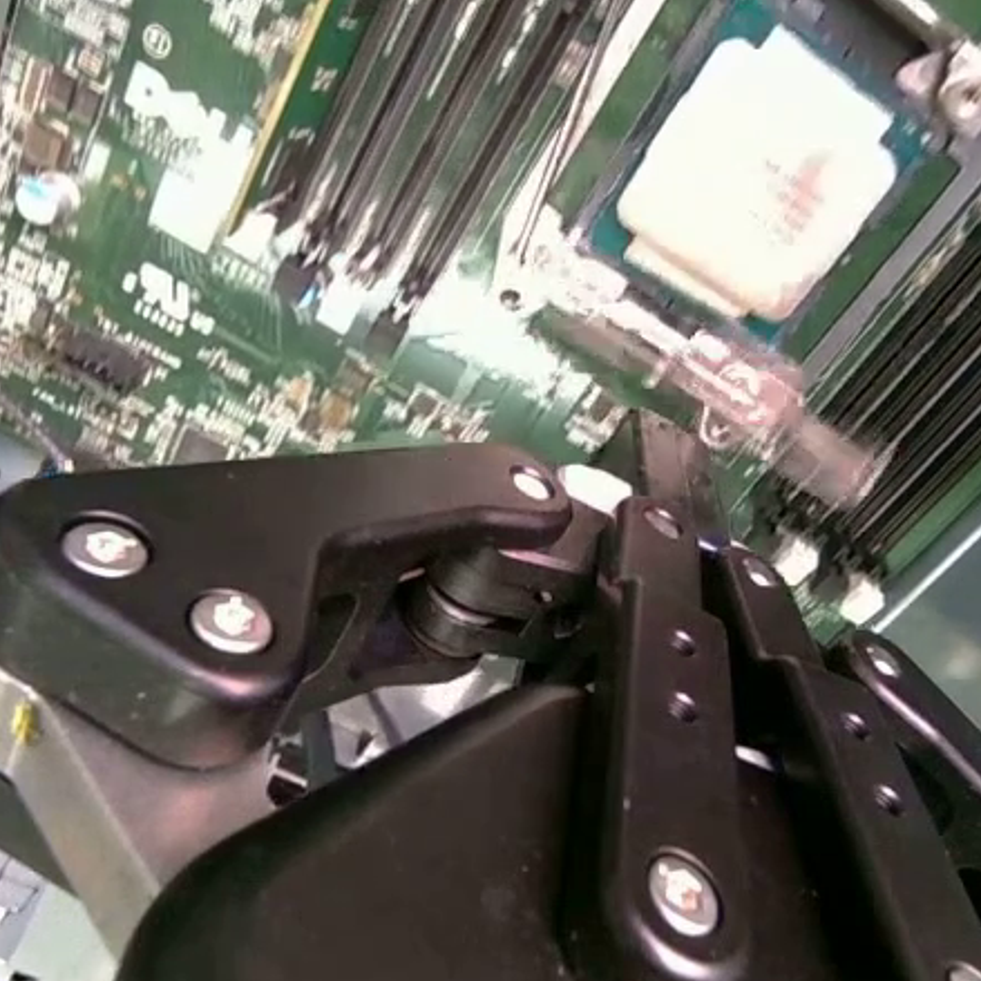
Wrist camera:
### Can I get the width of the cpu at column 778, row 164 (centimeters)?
About 4.3 cm, judging by the image.

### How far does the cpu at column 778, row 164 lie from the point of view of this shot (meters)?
I'd say 0.170 m.

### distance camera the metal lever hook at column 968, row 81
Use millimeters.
Its depth is about 164 mm.

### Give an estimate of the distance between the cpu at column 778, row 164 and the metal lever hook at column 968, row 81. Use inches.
Best guess: 1.5 in.

